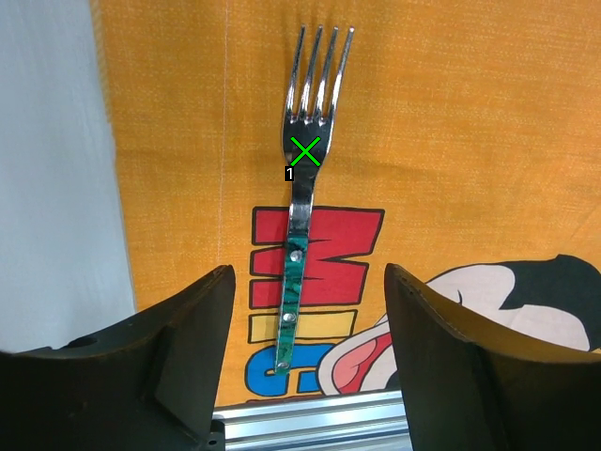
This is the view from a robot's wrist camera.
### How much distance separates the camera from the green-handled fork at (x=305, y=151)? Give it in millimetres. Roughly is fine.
Maybe 177mm.

